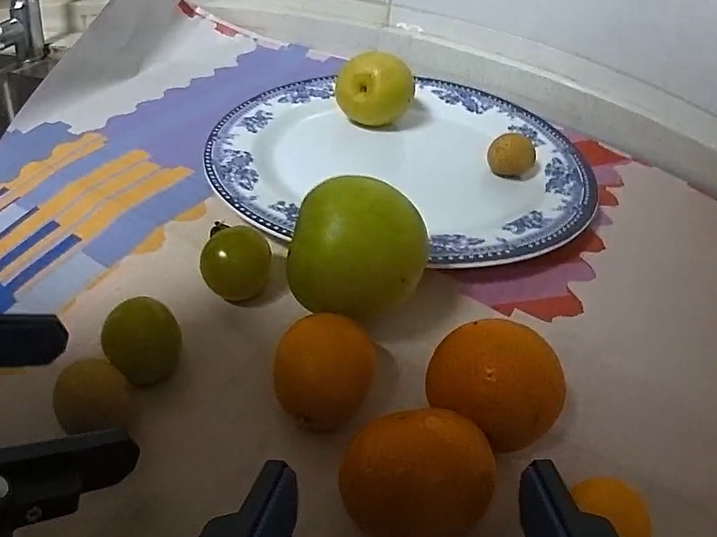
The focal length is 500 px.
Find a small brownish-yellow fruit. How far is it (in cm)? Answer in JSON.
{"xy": [512, 154], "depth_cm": 26.2}
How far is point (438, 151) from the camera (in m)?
0.286
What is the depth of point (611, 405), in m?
0.178
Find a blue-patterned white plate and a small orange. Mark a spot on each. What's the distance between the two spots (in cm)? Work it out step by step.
Blue-patterned white plate: at (289, 139), depth ≈ 27.5 cm
Small orange: at (493, 371), depth ≈ 13.8 cm
Offset across the image ≈ 15.6 cm
Depth offset = 27.5 - 13.8 = 13.7 cm
Total distance = √(offset across the image² + depth offset²) = √(15.6² + 13.7²) = 20.8 cm
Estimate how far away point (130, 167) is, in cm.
24.8
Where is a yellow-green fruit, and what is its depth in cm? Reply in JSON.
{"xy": [140, 330], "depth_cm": 14.6}
